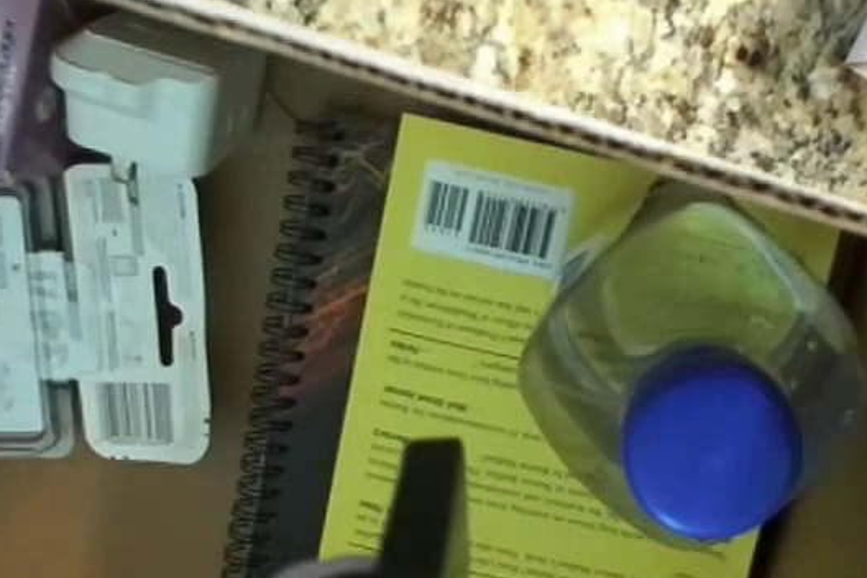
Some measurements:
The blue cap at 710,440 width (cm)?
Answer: 3.1 centimetres
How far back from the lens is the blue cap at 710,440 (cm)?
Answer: 19.6 centimetres
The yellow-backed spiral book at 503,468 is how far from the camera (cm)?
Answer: 38.5 centimetres
